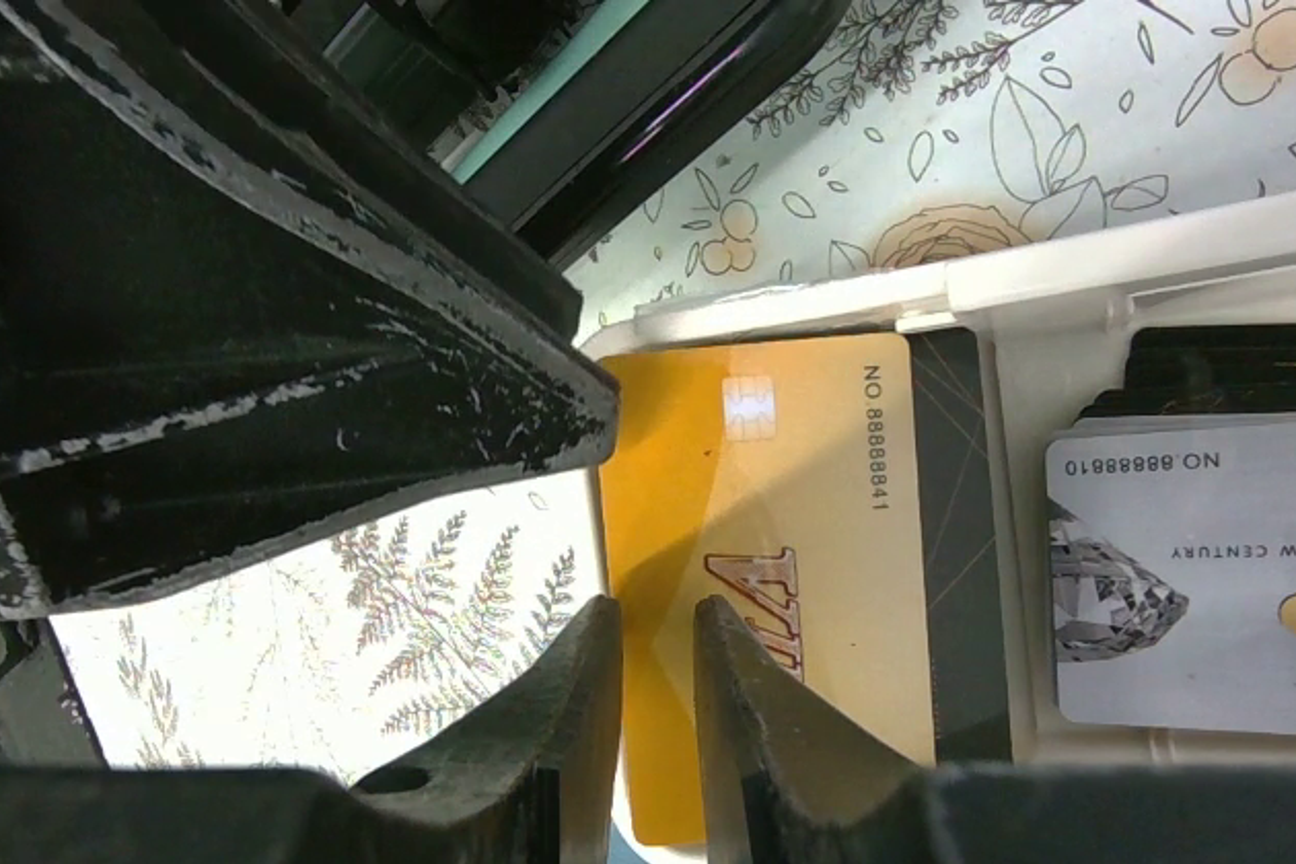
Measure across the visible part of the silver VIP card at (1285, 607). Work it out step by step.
Physical size: about 5.4 cm
Edges: (1285, 420), (1285, 733)
Size in the image = 733 - 420 = 313 px
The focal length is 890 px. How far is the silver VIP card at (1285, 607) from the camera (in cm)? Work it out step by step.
Distance from the camera = focal length * physical size / size in the image = 890 * 5.4 / 313 = 15.4 cm
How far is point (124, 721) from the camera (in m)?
0.323
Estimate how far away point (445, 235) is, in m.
0.139
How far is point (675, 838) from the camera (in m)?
0.154
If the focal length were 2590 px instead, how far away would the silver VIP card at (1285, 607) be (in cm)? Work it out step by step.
Distance from the camera = focal length * physical size / size in the image = 2590 * 5.4 / 313 = 44.7 cm
